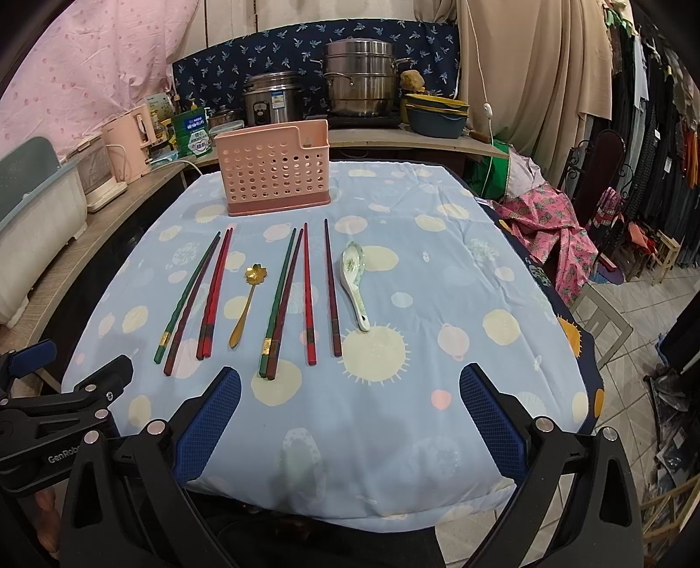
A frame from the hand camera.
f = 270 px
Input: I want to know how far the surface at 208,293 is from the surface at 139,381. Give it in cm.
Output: around 14.0 centimeters
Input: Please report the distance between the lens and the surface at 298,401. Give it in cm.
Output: around 21.4 centimeters
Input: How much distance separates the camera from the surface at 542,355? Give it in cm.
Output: around 23.5 centimeters
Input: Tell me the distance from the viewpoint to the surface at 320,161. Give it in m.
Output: around 0.406 meters
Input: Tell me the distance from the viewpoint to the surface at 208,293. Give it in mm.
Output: around 303 millimeters
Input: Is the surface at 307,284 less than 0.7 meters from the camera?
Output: yes
